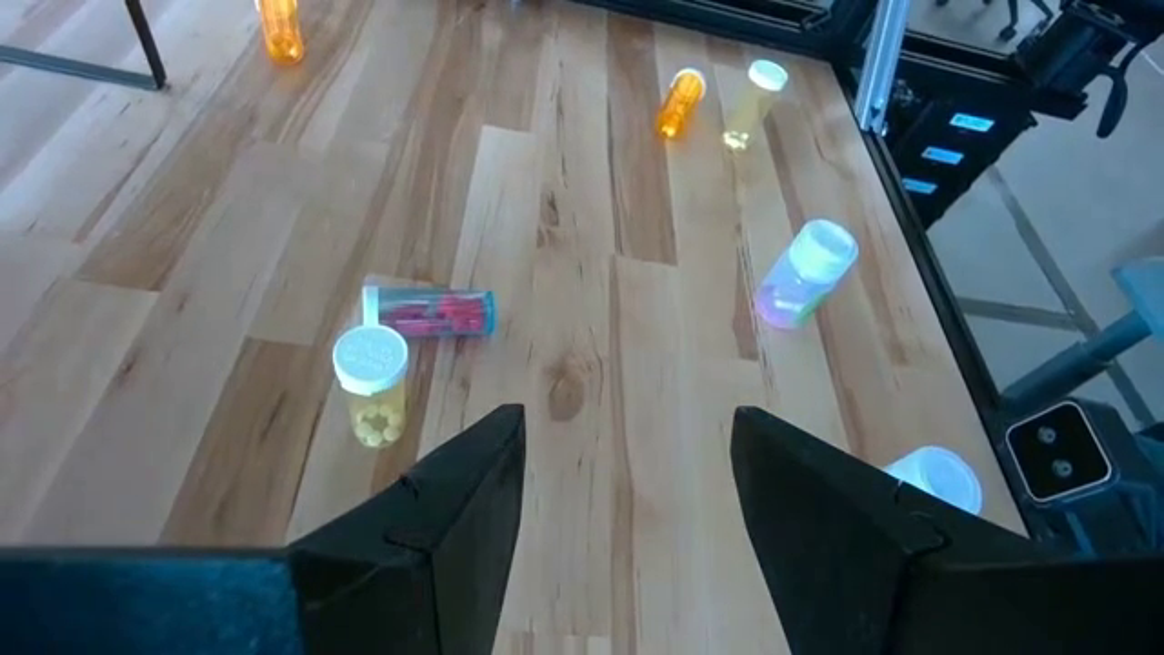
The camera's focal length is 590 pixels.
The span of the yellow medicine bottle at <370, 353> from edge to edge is 0.02 m.
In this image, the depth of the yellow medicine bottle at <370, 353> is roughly 0.22 m.
